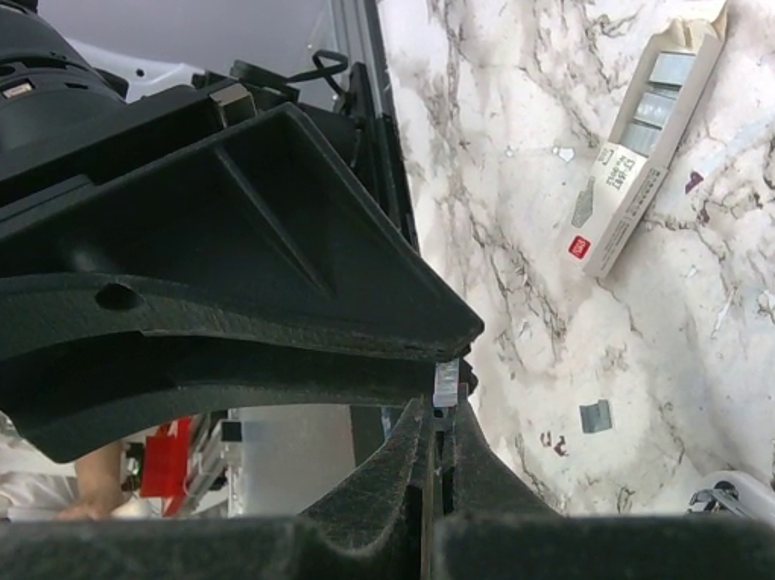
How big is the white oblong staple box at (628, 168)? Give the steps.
Physical size ≈ 11.8 cm
Edges: (583, 269), (705, 0)
Size in pixels = sqrt((705 - 583)^2 + (269 - 0)^2) = 295 px
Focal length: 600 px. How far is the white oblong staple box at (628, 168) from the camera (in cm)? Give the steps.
Distance = focal length * physical size / size in pixels = 600 * 11.8 / 295 = 24.0 cm
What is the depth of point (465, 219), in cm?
39.4
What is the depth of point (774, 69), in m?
0.22
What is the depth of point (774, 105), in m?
0.22
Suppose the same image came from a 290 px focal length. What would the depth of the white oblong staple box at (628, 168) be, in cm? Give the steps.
Distance = focal length * physical size / size in pixels = 290 * 11.8 / 295 = 11.6 cm
